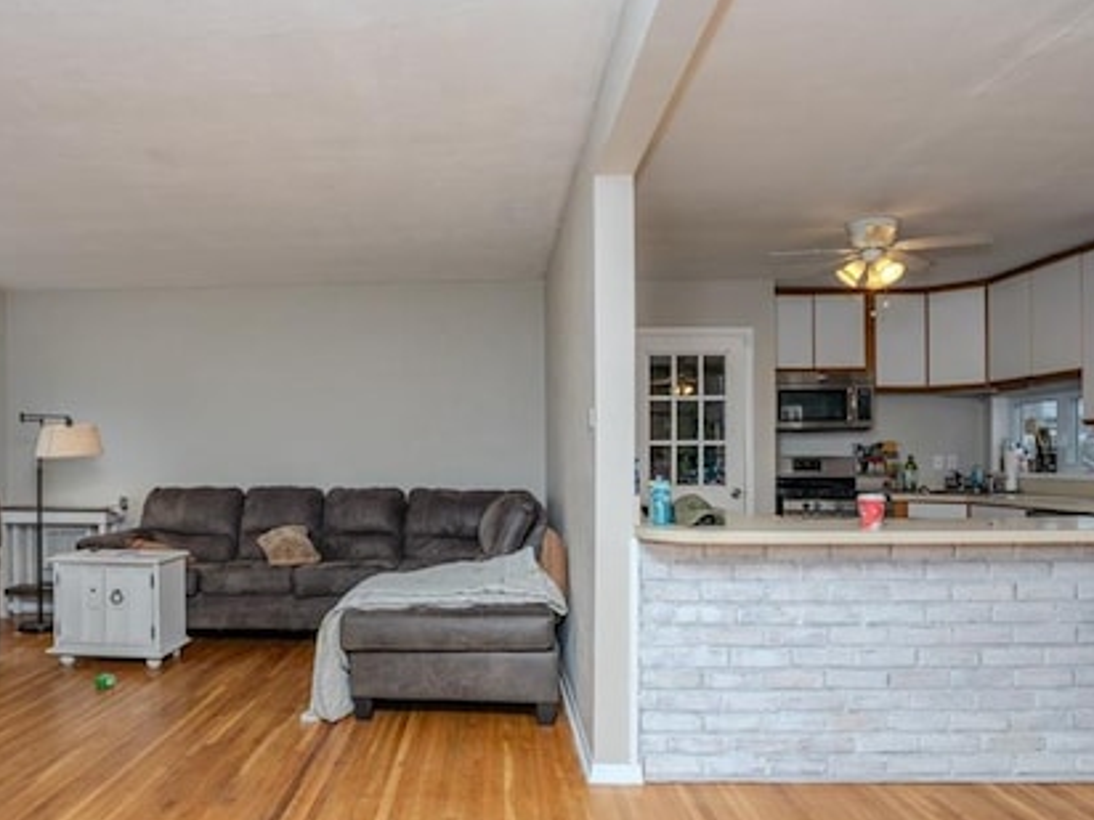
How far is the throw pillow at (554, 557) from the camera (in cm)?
403.5
